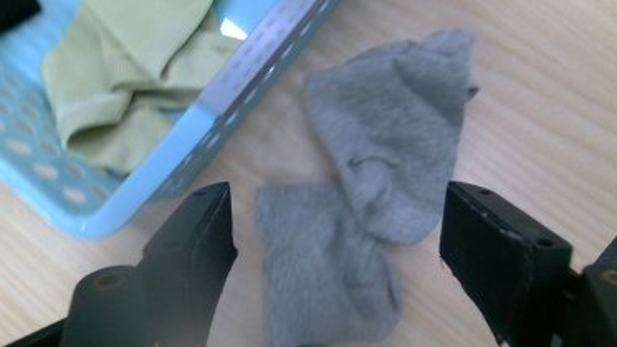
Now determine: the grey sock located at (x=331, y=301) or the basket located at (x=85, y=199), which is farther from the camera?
The farther one is the grey sock.
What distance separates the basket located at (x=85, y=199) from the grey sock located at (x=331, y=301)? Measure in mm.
approx 122 mm
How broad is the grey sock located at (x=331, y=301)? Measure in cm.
Maybe 6.6 cm.
